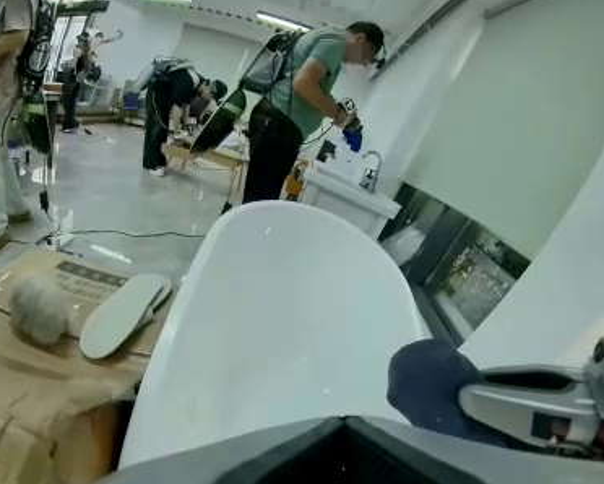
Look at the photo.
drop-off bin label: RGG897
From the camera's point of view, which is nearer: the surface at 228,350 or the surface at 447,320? the surface at 228,350
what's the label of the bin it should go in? The drop-off bin label is RGG897.
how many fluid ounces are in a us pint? 16 fluid ounces
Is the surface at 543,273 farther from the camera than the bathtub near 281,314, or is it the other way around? the bathtub near 281,314
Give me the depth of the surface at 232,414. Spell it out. twenty-seven inches
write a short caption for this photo People wearing backpack gear work around a room with a white tub in the foreground.
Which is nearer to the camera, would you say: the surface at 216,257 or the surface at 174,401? the surface at 174,401
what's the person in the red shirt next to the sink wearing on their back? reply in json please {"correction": "the shirt is green, not red", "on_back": "a dark backpack"}
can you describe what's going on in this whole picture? it's a bright indoor room with a shiny floor, seen from a tilted wide-angle camera right above a big white tub. a few people wearing backpack-style gear are working at different spots, including one standing by a sink. there's also cardboard on the left with a slipper and a fluffy thing on it.
